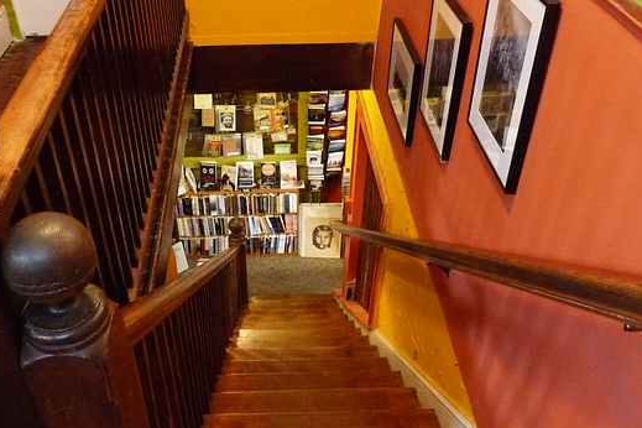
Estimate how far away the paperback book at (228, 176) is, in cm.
644.5
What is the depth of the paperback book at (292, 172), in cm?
644.9
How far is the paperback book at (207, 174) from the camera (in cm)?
638.3
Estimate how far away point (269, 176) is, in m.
6.484
